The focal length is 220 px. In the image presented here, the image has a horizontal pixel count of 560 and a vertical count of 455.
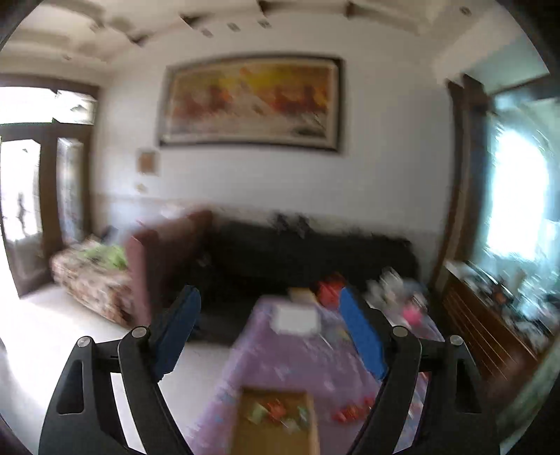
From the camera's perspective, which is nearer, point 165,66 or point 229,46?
point 229,46

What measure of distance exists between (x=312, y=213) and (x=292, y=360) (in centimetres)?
142.8

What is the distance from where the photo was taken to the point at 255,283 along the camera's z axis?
1.735m

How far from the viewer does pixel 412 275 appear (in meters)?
1.594

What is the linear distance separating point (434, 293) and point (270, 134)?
6.800 feet

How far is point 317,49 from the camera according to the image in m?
1.515

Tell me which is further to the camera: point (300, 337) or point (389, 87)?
point (389, 87)

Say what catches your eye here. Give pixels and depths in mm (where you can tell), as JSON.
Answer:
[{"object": "white box", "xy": [296, 319], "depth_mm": 861}, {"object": "patterned seat", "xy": [95, 277], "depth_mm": 1408}, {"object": "wooden cabinet", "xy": [490, 322]}, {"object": "cardboard box", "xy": [277, 420]}, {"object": "purple cloth", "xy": [280, 357], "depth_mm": 646}, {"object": "black sofa", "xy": [308, 256], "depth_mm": 1742}]

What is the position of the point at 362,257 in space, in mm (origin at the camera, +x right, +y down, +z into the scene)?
(774, 235, 1689)

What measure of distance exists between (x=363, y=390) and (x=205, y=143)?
2.156 m

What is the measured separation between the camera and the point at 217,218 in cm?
208.2

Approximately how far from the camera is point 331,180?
5.918 ft

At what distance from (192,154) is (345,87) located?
1.621m

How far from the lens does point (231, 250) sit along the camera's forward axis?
1.826 meters

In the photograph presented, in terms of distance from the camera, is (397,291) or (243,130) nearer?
(397,291)

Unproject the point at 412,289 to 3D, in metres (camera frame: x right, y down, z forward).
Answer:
(1.021, 0.427, 1.264)

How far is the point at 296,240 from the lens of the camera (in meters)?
1.785

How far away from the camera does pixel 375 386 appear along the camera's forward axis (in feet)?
1.653
